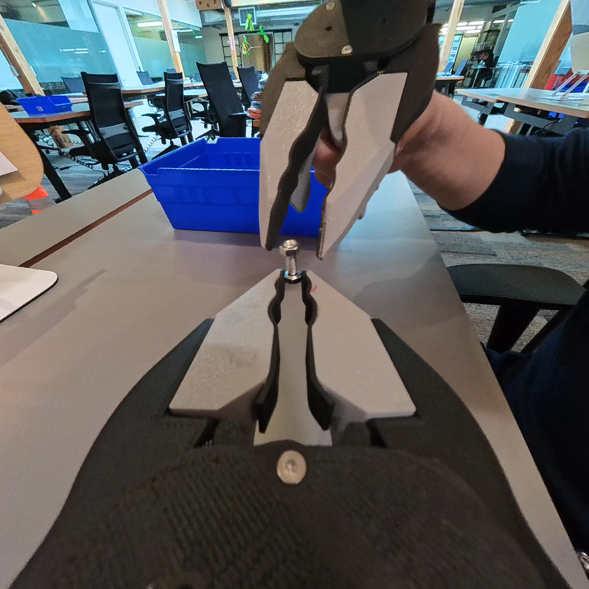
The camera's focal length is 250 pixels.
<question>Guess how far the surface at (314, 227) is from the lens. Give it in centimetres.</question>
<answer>Approximately 37.7 cm</answer>
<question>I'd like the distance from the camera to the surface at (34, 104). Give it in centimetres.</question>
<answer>Approximately 206.5 cm</answer>
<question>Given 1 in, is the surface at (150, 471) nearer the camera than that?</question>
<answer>No</answer>
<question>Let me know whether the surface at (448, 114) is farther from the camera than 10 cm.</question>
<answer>Yes</answer>
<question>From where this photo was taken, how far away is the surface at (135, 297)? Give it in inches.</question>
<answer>Approximately 11.8 in</answer>
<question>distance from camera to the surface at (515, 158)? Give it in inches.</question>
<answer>Approximately 10.2 in</answer>
